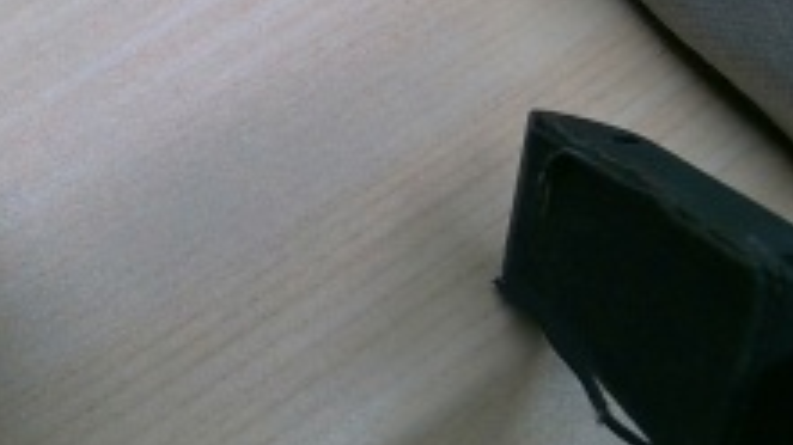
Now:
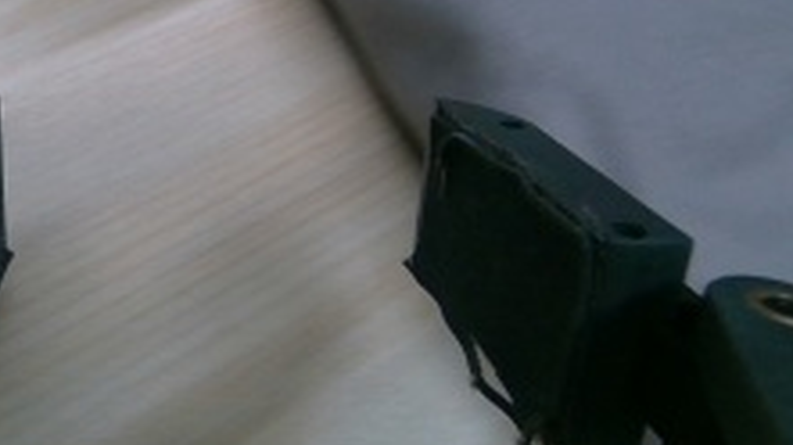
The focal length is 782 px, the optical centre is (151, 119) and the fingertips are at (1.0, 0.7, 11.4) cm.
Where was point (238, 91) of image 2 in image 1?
[496, 46]
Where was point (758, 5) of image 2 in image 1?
out of view
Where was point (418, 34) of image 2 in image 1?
out of view
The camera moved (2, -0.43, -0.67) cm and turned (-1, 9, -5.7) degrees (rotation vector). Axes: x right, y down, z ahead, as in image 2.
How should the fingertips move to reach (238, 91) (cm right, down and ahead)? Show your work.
Match in image 1: (496, 46)
Lens distortion: small
With the camera's turn undone = (496, 46) rotated by (1, -9, 5.7) degrees = (364, 63)
Disparity in x = 364 - 238 = 126 px
Pixels from centre = 364 - 151 = 213 px
Depth = (focal length * move right - pixels from centre * move ahead) / disparity = (782 * 2 - 213 * (-0.67)) / 126 = (1564 - (-142.71)) / 126 = 1706.71 / 126 = 13.5 cm
Right of the camera = (x - centre x) * depth / focal length = (238 - 151) * 13.5 / 782 = 1.5 cm
Down from the camera = (y - centre y) * depth / focal length = (91 - 119) * 13.5 / 782 = -0.5 cm
From the fingertips = (right, down, depth) - fingertips = (1.5, -0.5, 13.5) - (1.0, 0.7, 11.4) = (0.5, -1.2, 2.1) cm
Between the fingers? no
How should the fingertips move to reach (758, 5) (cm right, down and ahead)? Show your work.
Match in image 1: out of view, so can't triangulate
Estimated depth: about 14.5 cm
Right of the camera = (x - centre x) * depth / focal length = (758 - 151) * 14.5 / 782 = 11.3 cm
Down from the camera = (y - centre y) * depth / focal length = (5 - 119) * 14.5 / 782 = -2.1 cm
From the fingertips = (right, down, depth) - fingertips = (11.3, -2.1, 14.5) - (1.0, 0.7, 11.4) = (10.3, -2.8, 3.1) cm
Between the fingers? no
